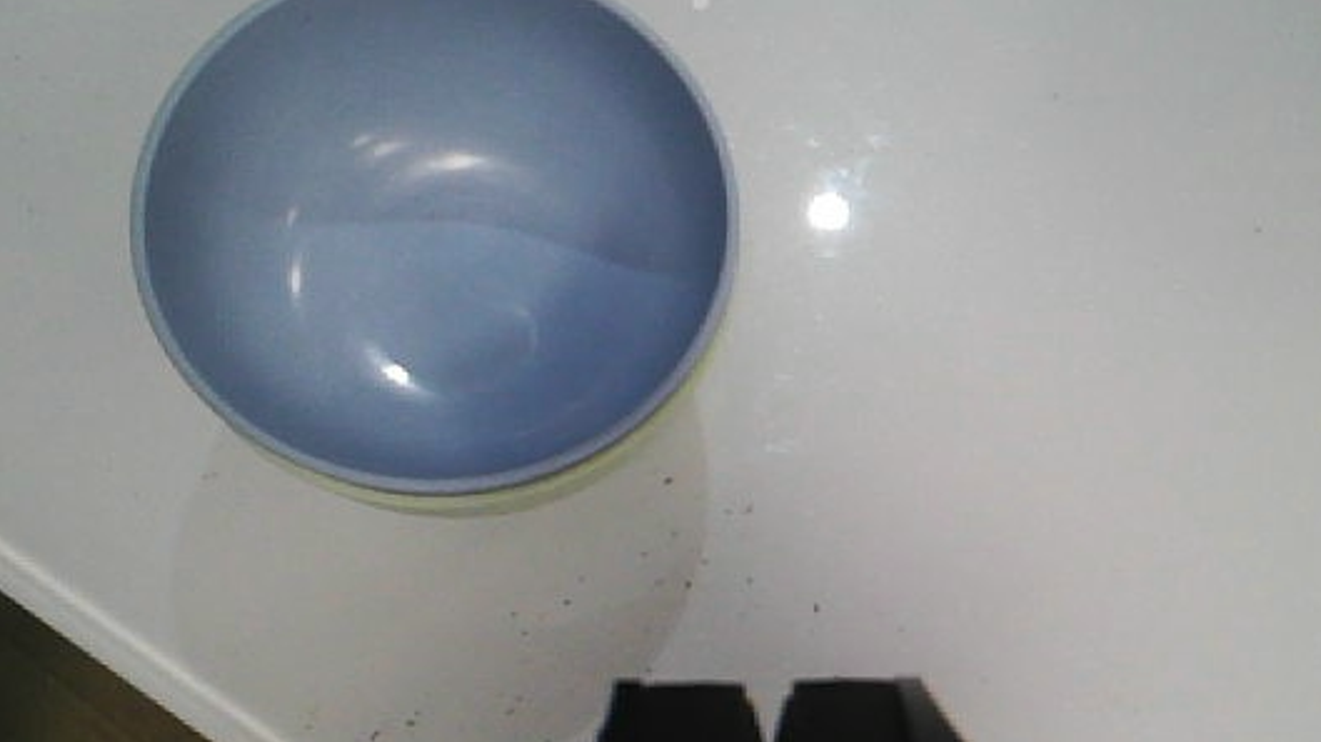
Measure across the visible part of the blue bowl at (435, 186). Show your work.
Physical size ≈ 13.4 cm
Opposite edges: (133, 224), (732, 224)
Size in pixels = 732 - 133 = 599 px
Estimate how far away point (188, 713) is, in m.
0.312
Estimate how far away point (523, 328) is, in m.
0.338
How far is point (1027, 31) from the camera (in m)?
0.400
